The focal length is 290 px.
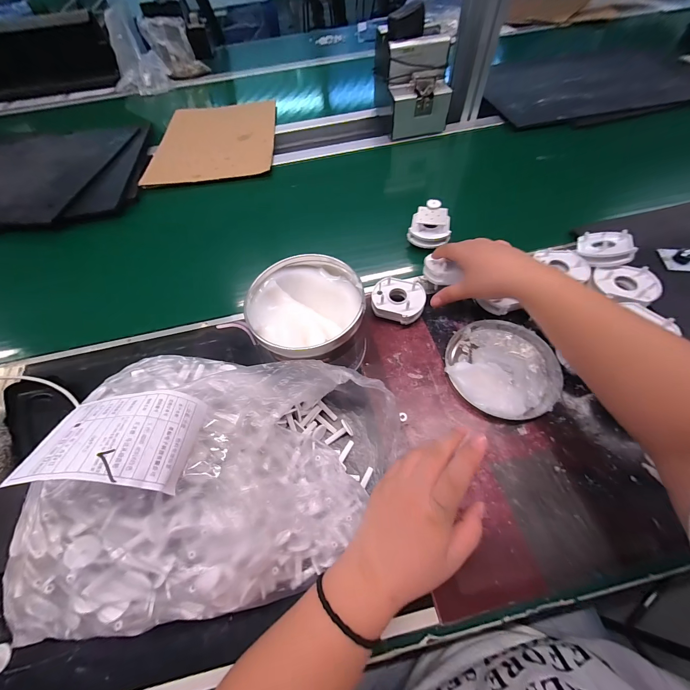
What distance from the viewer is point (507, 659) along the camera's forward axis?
0.765 ft

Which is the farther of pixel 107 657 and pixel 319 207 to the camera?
pixel 319 207

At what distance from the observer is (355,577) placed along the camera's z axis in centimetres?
21.7

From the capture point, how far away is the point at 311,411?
1.105 ft

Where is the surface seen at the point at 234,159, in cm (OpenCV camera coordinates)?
(-24.4, -41.1, 64.8)

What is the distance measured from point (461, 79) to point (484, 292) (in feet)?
2.12

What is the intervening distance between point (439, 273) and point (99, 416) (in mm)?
388

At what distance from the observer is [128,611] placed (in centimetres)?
21.0

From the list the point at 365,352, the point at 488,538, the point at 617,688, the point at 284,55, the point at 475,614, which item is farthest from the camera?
the point at 284,55

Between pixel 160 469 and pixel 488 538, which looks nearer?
pixel 160 469

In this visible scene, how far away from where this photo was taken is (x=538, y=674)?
204mm

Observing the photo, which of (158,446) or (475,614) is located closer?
(158,446)

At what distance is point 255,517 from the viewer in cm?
25.1

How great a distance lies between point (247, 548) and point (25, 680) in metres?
0.22

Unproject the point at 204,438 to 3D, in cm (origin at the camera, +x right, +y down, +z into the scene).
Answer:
(-12.0, 7.9, 24.9)

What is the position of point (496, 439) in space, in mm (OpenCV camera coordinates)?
(167, 104, 322)

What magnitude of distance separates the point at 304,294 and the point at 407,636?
343 mm

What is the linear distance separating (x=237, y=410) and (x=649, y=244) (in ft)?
2.70

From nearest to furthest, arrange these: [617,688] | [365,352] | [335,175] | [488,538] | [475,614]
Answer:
[617,688]
[475,614]
[488,538]
[365,352]
[335,175]

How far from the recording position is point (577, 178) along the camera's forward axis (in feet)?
2.31

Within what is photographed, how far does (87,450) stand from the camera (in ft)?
0.62

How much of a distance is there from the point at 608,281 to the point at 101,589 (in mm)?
603

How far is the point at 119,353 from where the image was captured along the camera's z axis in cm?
40.3
